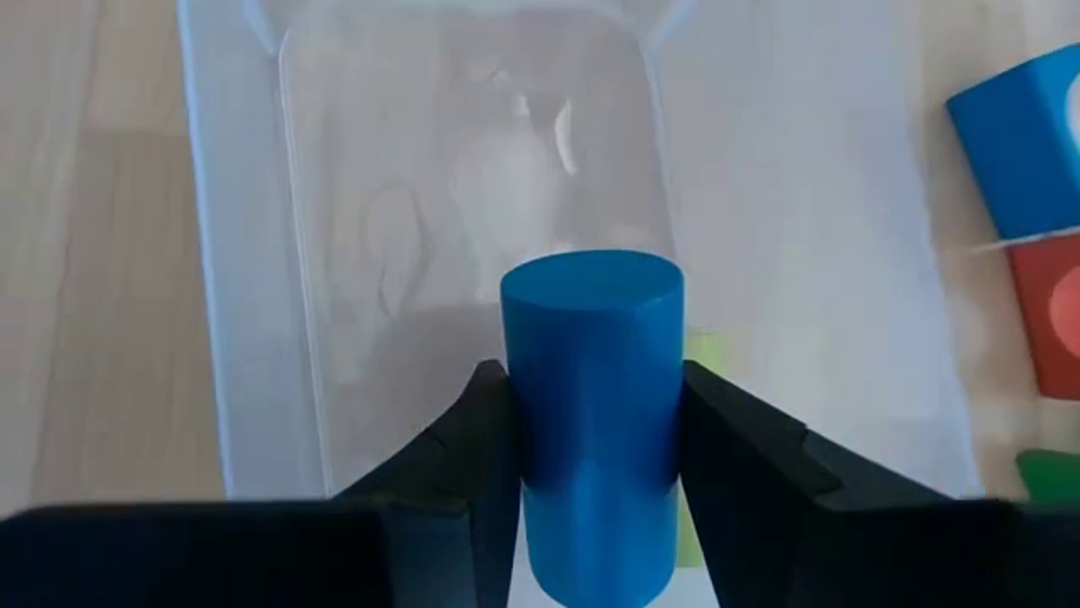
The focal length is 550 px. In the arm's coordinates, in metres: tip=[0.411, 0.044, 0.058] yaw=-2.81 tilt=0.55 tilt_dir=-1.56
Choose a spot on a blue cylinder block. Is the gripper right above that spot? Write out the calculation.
Blue cylinder block: at (589, 365)
Spot straight below the gripper: (597, 398)
Gap right in the picture ≈ -0.009 m
Gap up in the picture ≈ 0.004 m
Picture right, in the arm's axes = (cos(yaw), sin(yaw)) = (cos(-2.81), sin(-2.81)) = (-0.946, -0.326)
Picture up, in the arm's axes = (-sin(yaw), cos(yaw)) = (0.326, -0.946)
Move = gap right × picture right + gap up × picture up = -0.009 × (-0.946, -0.326) + 0.004 × (0.326, -0.946) = (0.010, -0.001) m
New position = tip + move = (0.411, 0.044) + (0.010, -0.001) = (0.421, 0.043) m
Length of the move = √(0.010² + (-0.001)²) = 0.010 m
Lined up (within 0.02 m)? 0.010 < 0.02, so yes
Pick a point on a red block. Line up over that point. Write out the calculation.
Red block: at (1053, 313)
Spot straight below the gripper: (597, 398)
Gap right in the picture ≈ 0.190 m
Gap up in the picture ≈ 0.030 m
Picture right, in the arm's axes = (cos(yaw), sin(yaw)) = (cos(-2.81), sin(-2.81)) = (-0.946, -0.326)
Picture up, in the arm's axes = (-sin(yaw), cos(yaw)) = (0.326, -0.946)
Move = gap right × picture right + gap up × picture up = 0.190 × (-0.946, -0.326) + 0.030 × (0.326, -0.946) = (-0.170, -0.090) m
New position = tip + move = (0.411, 0.044) + (-0.170, -0.090) = (0.241, -0.046) m
Length of the move = √((-0.170)² + (-0.090)²) = 0.192 m
Lined up already (within 0.02 m)? 0.192 ≥ 0.02, so no
